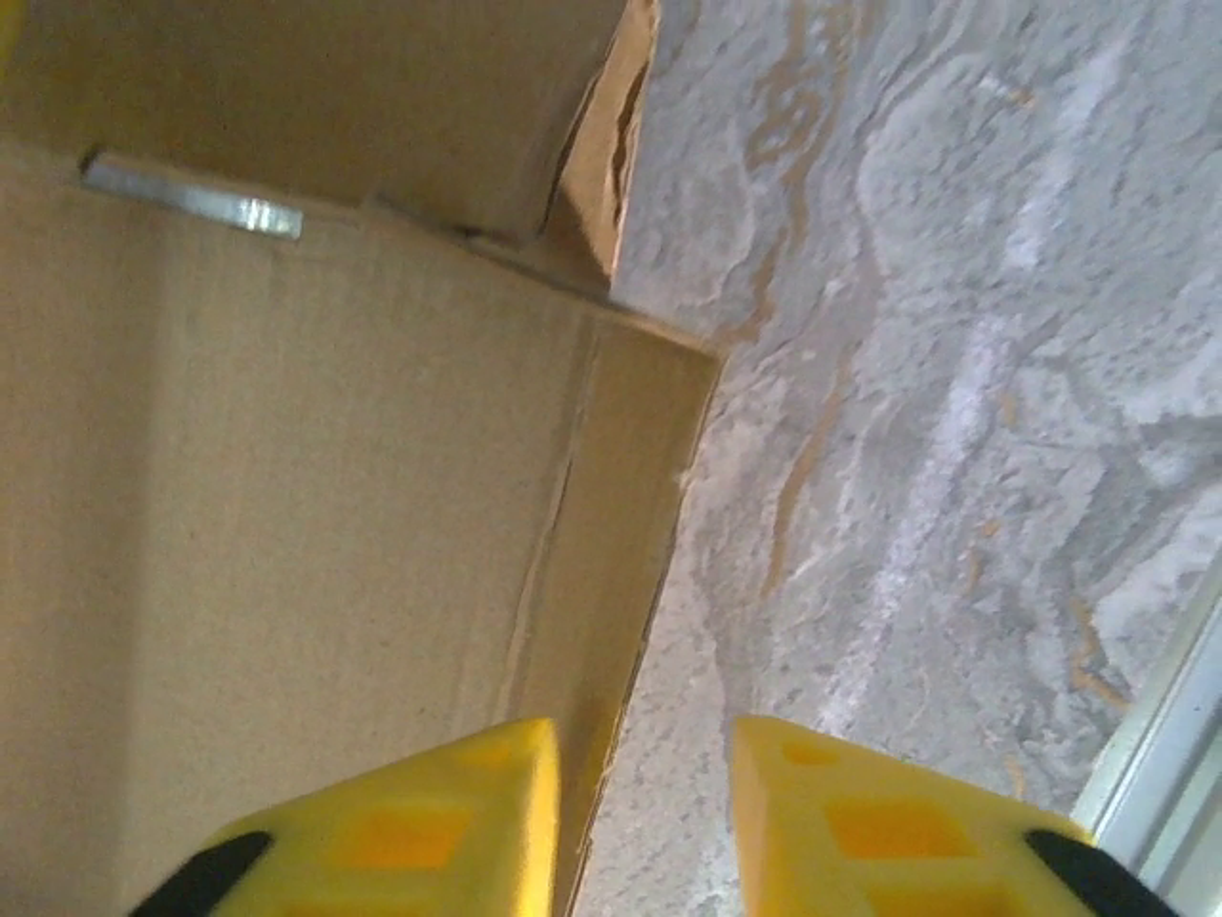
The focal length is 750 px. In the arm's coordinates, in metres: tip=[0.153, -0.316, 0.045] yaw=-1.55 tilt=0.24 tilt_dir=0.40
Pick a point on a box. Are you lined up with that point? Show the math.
Box: pixel (346, 482)
Where the gripper would land: (648, 630)
Gap right in the image ≈ -0.049 m
Gap up in the image ≈ 0.024 m
Image right, in the arm's axes = (cos(yaw), sin(yaw)) = (cos(-1.55), sin(-1.55)) = (0.021, -1.000)
Image up, in the arm's axes = (-sin(yaw), cos(yaw)) = (1.000, 0.021)
Move = gap right · image right + gap up · image up = -0.049 · (0.021, -1.000) + 0.024 · (1.000, 0.021) = (0.023, 0.050) m
Target = tip + move = (0.153, -0.316) + (0.023, 0.050) = (0.176, -0.266) m
Length of the move = √(0.023² + 0.050²) = 0.055 m
Lined up (within 0.02 m)? 0.055 ≥ 0.02, so no
